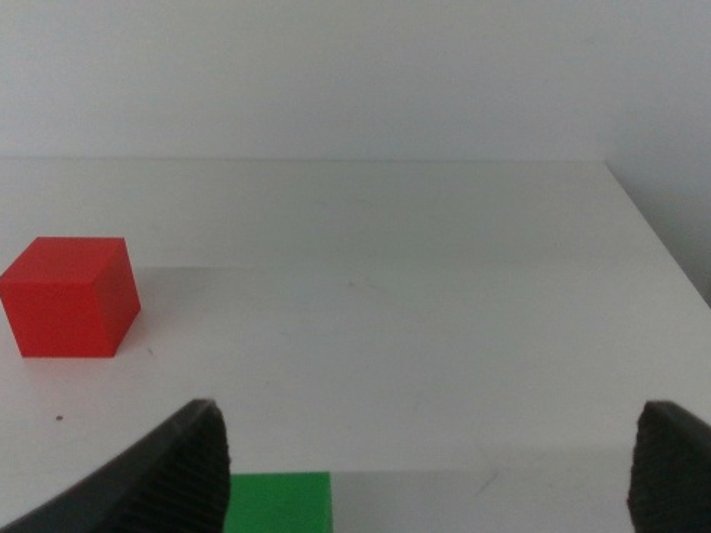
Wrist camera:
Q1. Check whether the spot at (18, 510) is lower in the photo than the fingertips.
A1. Yes.

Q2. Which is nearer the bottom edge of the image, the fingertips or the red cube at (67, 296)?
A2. The fingertips are nearer the bottom of the image than the red cube at (67, 296).

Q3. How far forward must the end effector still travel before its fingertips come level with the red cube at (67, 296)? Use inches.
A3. Something like 9.0 inches.

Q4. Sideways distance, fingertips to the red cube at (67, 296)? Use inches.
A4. I'd say 7.2 inches to the left.

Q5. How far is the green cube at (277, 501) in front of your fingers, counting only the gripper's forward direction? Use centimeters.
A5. 8.7 centimeters ahead.

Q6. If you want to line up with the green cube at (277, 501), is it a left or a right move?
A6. Going by the photo, left.

